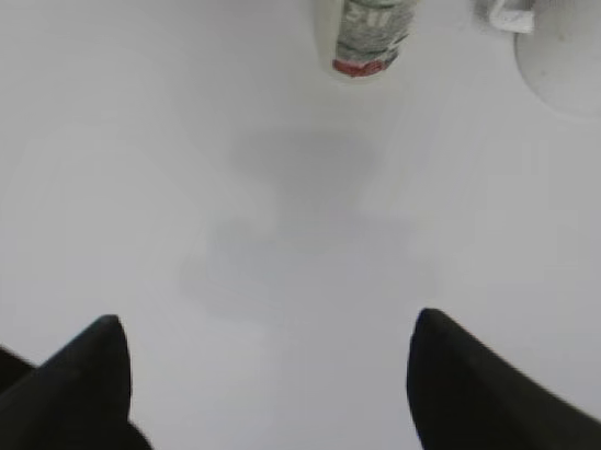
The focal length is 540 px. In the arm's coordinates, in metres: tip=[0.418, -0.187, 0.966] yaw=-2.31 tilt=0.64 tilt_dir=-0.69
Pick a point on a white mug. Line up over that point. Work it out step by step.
White mug: pixel (573, 41)
Spot straight below the gripper: (279, 358)
Offset right in the image ≈ 0.157 m
Offset up in the image ≈ 0.163 m
Image right, in the arm's axes = (cos(yaw), sin(yaw)) = (cos(-2.31), sin(-2.31)) = (-0.674, -0.739)
Image up, in the arm's axes = (-sin(yaw), cos(yaw)) = (0.739, -0.674)
Move = offset right * image right + offset up * image up = 0.157 * (-0.674, -0.739) + 0.163 * (0.739, -0.674) = (0.015, -0.226) m
Goal = tip + move = (0.418, -0.187) + (0.015, -0.226) = (0.433, -0.413) m
Length of the move = sqrt(0.015^2 + (-0.226)^2) = 0.226 m
Lined up to begin with (within 0.02 m)? 0.226 >= 0.02, so no
